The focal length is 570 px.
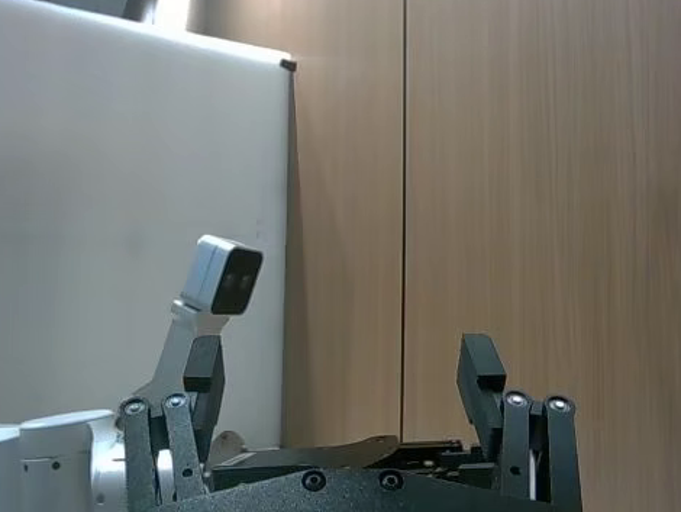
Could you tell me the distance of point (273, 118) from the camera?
0.695 metres

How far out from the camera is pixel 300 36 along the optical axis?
2.278ft

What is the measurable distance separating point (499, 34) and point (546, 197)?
0.411 feet

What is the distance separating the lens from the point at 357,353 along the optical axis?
56.3cm

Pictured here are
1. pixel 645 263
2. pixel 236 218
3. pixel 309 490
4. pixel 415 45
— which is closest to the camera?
pixel 309 490

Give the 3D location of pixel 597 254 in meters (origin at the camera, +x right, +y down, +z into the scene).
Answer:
(0.143, -0.001, 0.327)

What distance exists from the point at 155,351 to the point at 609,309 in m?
0.491

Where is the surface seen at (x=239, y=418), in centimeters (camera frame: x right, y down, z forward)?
(-12.3, 19.7, 69.5)

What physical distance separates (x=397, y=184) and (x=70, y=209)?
0.356m

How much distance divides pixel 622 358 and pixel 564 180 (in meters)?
0.106

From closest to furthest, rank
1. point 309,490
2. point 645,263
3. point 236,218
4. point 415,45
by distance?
point 309,490
point 645,263
point 415,45
point 236,218

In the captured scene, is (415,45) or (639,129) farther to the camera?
(415,45)

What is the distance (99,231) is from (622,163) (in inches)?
20.27

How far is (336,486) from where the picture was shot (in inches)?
4.44

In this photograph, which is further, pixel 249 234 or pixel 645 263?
pixel 249 234

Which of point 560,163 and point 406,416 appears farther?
point 406,416

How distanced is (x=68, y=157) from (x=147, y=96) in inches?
4.35

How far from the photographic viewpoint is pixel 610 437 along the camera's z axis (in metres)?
0.318

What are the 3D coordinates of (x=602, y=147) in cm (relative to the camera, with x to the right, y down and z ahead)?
(14.6, -6.1, 32.4)

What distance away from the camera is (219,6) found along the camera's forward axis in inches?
40.24

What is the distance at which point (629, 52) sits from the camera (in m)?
0.310

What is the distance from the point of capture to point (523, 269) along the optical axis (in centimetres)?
37.5

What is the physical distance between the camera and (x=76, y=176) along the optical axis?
599mm
